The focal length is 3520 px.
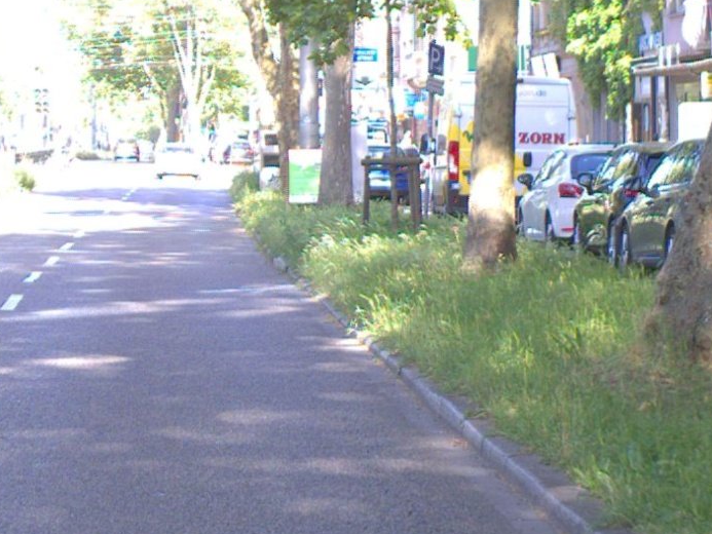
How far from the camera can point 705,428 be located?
50.0 ft

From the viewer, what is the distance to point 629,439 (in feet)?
50.8

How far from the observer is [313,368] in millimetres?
23184

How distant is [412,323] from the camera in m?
25.5

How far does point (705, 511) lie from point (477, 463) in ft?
13.4

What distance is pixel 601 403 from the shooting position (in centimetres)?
1737

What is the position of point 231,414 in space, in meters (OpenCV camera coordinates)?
(-0.68, 0.80, 19.21)

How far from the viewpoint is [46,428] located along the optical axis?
18.3 meters

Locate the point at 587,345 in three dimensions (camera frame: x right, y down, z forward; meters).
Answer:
(1.35, 0.45, 20.76)

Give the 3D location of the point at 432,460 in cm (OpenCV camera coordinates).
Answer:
(36, 92, 1690)

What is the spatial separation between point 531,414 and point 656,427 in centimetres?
239

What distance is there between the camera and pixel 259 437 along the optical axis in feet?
58.6

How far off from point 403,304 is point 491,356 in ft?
22.0

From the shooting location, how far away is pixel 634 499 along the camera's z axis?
13859 millimetres

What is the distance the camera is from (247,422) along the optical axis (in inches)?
743
